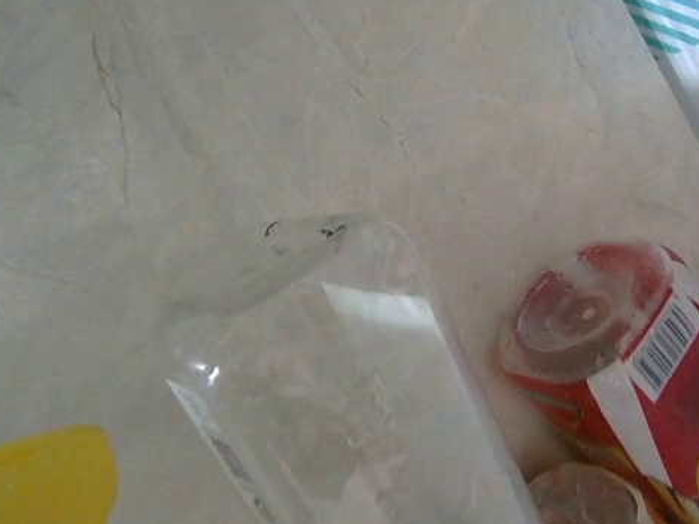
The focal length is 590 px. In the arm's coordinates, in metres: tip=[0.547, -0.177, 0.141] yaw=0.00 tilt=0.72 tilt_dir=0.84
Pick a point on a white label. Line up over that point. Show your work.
White label: at (653, 363)
Where the gripper would land: (333, 418)
Gap right in the picture ≈ 0.117 m
Gap up in the picture ≈ -0.001 m
Picture right, in the arm's axes = (cos(yaw), sin(yaw)) = (cos(0.00), sin(0.00)) = (1.000, 0.000)
Picture up, in the arm's axes = (-sin(yaw), cos(yaw)) = (0.000, 1.000)
Move = gap right · picture right + gap up · picture up = 0.117 · (1.000, 0.000) + (-0.001) · (0.000, 1.000) = (0.117, -0.001) m
Target = tip + move = (0.547, -0.177) + (0.117, -0.001) = (0.664, -0.178) m
Distance to move = √(0.117² + (-0.001)²) = 0.117 m
Lined up before moving (within 0.02 m)? 0.117 ≥ 0.02, so no
